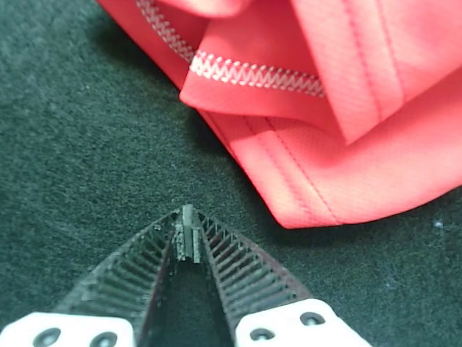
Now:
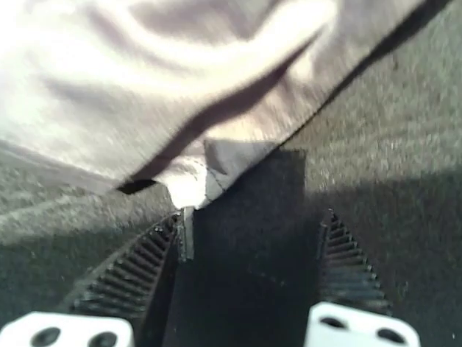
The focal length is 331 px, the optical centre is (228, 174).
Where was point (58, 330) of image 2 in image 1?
on the gripper
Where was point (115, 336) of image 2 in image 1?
on the gripper
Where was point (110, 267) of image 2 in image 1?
on the gripper
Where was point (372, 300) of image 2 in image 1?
on the gripper
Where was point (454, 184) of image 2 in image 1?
out of view
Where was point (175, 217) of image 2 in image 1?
on the gripper
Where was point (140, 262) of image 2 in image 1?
on the gripper
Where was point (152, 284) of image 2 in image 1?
on the gripper
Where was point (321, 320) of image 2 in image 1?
on the gripper
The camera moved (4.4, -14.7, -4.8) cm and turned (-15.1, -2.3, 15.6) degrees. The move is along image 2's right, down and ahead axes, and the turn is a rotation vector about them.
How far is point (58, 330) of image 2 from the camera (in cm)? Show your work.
Same point in image 1: it moves with the camera, so can't triangulate
Estimated depth: about 7.2 cm
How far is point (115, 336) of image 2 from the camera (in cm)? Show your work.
Same point in image 1: it moves with the camera, so can't triangulate
Estimated depth: about 7.1 cm
